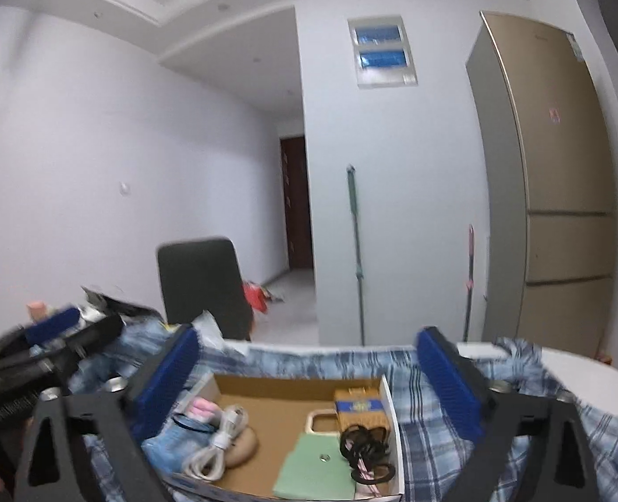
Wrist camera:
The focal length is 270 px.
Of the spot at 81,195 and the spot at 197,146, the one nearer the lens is the spot at 81,195.
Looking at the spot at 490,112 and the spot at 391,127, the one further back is the spot at 391,127.
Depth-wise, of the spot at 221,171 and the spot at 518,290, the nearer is the spot at 518,290.
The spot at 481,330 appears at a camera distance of 4.1 feet.
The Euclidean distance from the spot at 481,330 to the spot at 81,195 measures 8.1 feet.
